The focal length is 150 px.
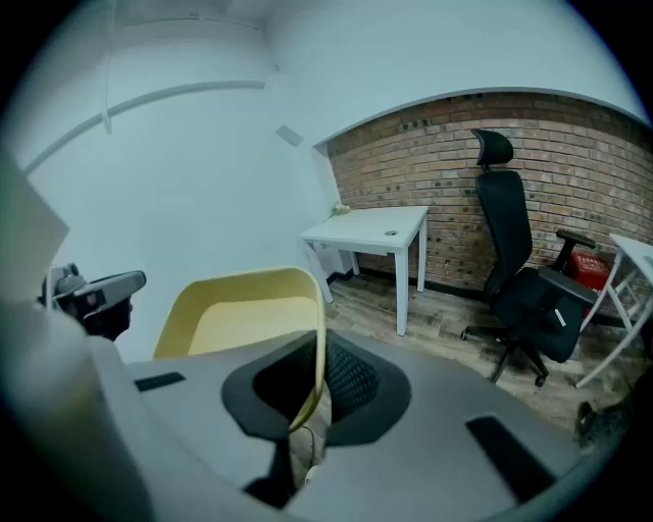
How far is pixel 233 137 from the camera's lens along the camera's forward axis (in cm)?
87.7

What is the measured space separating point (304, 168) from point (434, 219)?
115.2cm

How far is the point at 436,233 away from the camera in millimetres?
1006

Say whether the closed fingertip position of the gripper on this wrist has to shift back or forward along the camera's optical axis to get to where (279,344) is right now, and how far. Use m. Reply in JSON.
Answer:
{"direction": "back", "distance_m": 0.025}

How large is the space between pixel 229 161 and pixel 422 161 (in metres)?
1.355

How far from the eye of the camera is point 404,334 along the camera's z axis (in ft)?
3.242

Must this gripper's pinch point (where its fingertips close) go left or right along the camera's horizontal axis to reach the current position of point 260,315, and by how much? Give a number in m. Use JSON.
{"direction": "left", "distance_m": 0.061}

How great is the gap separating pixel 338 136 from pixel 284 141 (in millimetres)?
476

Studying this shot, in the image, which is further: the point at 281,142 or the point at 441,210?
the point at 281,142

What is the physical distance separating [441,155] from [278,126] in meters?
1.254

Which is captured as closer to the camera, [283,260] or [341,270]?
[283,260]

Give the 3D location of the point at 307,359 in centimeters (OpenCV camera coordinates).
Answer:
(-1.1, 6.3, 8.6)

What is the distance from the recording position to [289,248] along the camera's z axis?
1369 mm

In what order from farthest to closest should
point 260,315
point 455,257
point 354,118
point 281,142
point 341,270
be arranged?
point 341,270 → point 281,142 → point 455,257 → point 354,118 → point 260,315

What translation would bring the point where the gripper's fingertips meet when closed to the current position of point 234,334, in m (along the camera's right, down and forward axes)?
(-0.094, 0.031, 0.039)

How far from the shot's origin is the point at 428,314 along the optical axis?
3.459 ft

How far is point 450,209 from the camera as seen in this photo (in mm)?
854

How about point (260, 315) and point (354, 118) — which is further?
point (354, 118)

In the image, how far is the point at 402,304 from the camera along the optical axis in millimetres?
839

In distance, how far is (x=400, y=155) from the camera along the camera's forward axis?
0.903 m

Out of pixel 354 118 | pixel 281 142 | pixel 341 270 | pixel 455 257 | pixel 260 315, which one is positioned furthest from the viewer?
pixel 341 270

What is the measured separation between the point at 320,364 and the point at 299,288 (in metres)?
0.071

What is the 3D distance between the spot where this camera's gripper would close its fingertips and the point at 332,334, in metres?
0.015

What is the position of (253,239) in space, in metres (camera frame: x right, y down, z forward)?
(-0.566, -0.154, 1.141)

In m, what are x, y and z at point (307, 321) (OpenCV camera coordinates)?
(-0.017, 0.059, 0.137)

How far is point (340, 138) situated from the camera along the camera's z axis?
3.667ft

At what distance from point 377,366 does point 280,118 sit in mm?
1541
